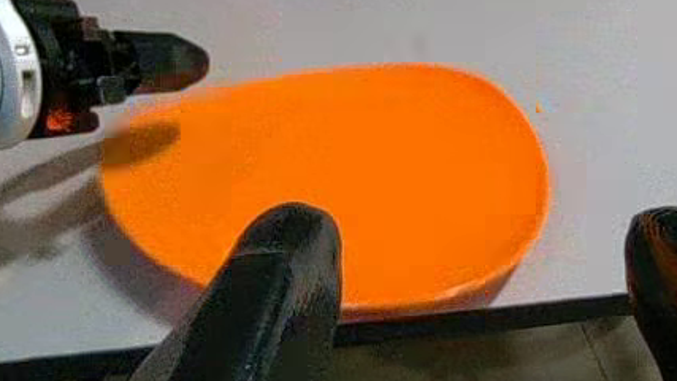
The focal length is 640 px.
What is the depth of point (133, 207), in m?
0.307
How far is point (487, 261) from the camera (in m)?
0.278
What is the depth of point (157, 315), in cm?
26.0
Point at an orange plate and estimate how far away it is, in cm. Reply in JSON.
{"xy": [355, 165], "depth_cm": 34.8}
